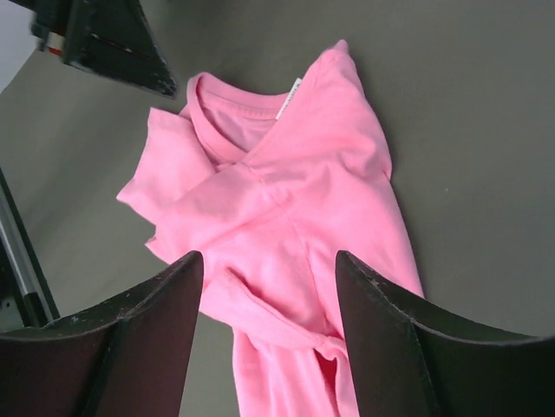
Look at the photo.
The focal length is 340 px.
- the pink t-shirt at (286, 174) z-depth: 28.2 cm
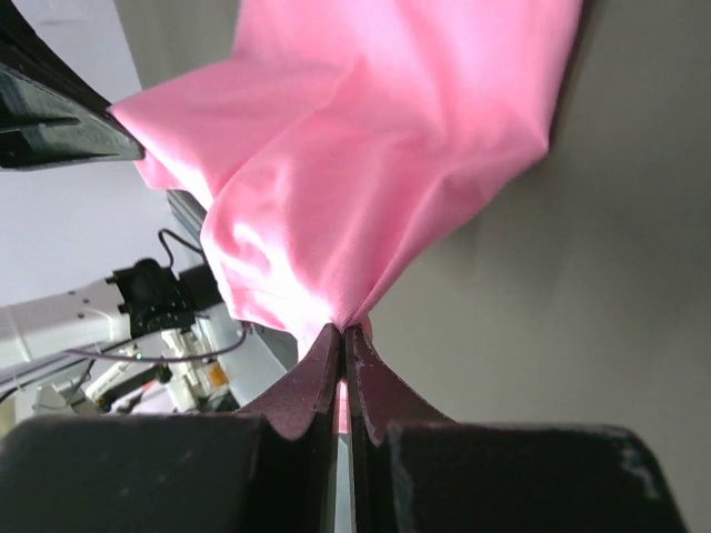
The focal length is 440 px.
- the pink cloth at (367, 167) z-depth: 17.6 cm
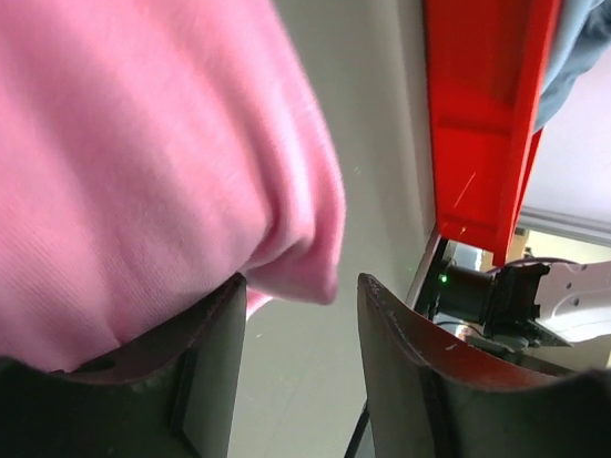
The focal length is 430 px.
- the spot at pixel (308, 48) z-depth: 17.4 cm
